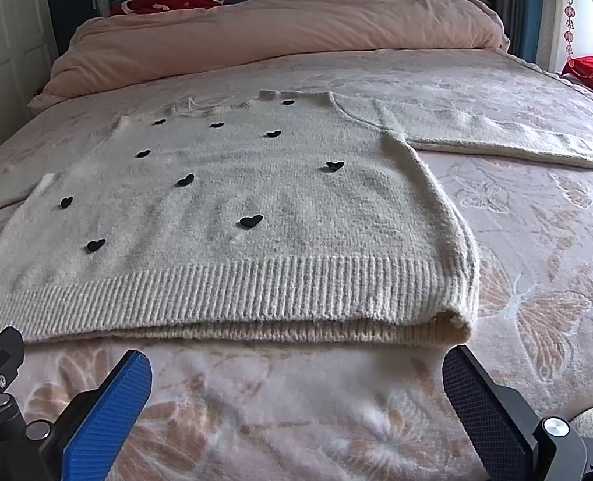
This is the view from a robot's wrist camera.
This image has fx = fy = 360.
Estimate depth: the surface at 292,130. About 0.431 m
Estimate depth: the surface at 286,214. About 0.278 m
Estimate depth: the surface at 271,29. About 1.042 m
